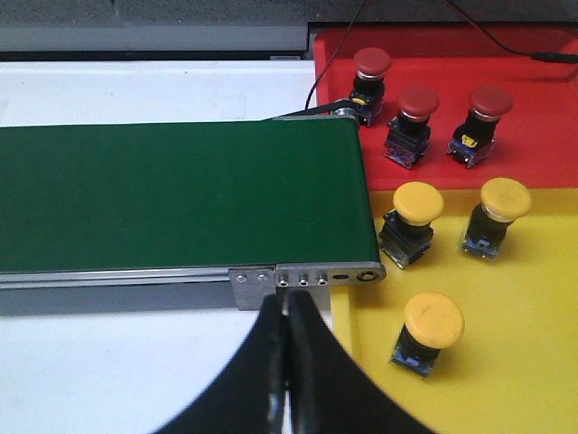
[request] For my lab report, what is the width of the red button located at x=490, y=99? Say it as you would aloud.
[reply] four centimetres
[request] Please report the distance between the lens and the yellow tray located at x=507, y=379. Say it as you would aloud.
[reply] thirty-three centimetres
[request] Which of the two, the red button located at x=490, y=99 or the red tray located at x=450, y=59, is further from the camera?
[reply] the red tray
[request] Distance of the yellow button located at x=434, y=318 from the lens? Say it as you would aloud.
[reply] twenty-nine centimetres
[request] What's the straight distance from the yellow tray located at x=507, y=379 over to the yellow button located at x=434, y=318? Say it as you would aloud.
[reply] ten centimetres
